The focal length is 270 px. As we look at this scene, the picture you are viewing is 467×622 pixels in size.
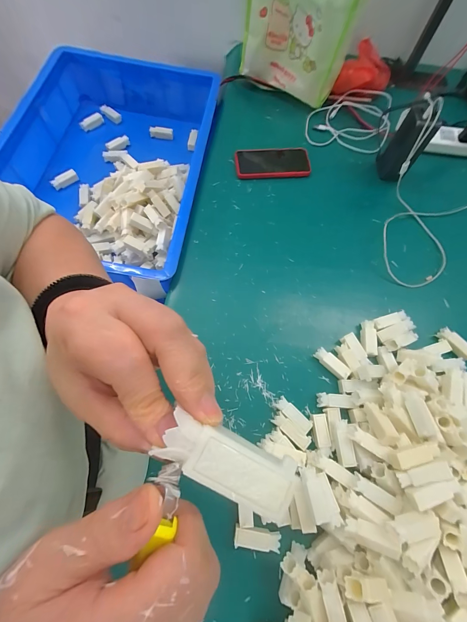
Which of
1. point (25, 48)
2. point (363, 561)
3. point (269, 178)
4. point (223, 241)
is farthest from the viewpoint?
point (25, 48)

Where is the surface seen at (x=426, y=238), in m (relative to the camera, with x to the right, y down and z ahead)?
(0.394, -0.147, 0.554)

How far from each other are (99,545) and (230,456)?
0.199 ft

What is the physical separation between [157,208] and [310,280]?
36.5 cm

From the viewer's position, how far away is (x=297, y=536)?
384mm

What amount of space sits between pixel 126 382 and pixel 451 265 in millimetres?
648

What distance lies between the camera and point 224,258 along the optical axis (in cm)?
53.1

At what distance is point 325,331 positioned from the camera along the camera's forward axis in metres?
0.488

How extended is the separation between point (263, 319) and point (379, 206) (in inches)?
14.67

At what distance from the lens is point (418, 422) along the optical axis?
1.228 feet

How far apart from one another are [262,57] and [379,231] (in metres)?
0.535

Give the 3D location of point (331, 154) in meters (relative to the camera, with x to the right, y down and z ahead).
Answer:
(0.238, -0.379, 0.655)

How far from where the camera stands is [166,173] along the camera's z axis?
655mm

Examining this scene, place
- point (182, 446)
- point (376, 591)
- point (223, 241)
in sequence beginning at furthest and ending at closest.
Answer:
point (223, 241)
point (376, 591)
point (182, 446)

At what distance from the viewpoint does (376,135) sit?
657 mm

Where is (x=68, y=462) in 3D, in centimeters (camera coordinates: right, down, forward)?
(-9.8, 9.0, 16.1)

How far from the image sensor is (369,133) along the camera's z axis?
0.665 meters

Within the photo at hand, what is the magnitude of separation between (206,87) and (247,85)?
0.369 feet

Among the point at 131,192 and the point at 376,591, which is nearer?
the point at 376,591

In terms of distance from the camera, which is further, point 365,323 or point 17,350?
point 365,323

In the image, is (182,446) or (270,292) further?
(270,292)

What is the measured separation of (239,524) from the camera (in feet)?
1.204

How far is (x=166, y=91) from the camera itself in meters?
0.744
